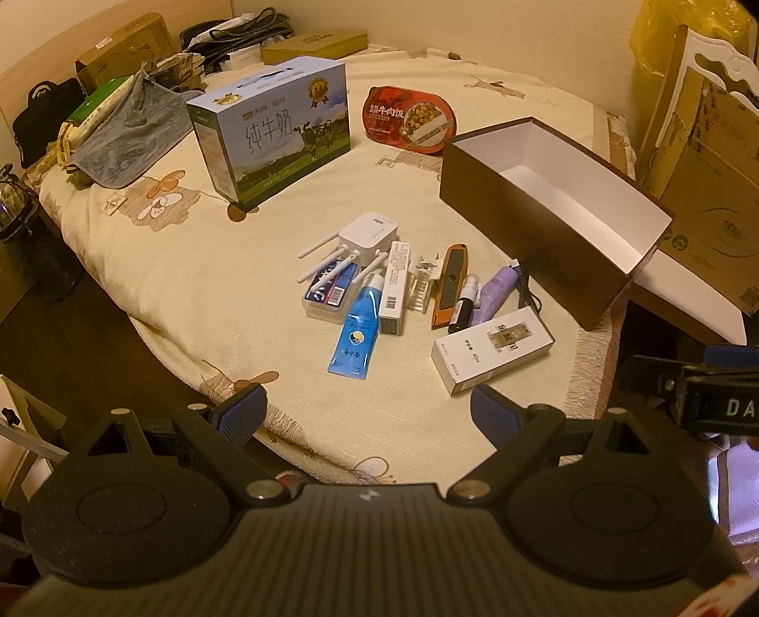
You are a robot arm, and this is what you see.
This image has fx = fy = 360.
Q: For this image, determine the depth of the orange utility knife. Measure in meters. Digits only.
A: 0.485
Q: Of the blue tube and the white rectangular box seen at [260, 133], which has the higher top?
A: white rectangular box
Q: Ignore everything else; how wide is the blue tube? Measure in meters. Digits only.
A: 0.043
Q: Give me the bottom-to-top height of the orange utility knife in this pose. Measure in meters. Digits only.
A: 0.017
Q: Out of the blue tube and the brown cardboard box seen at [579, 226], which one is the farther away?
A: brown cardboard box
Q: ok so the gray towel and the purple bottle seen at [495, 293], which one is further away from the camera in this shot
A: gray towel
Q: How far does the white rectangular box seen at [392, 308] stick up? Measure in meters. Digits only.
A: 0.039
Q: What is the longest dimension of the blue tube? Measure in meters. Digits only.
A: 0.140
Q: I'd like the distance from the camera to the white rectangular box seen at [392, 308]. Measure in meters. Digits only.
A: 0.424
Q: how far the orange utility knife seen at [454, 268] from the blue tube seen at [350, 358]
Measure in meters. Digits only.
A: 0.192
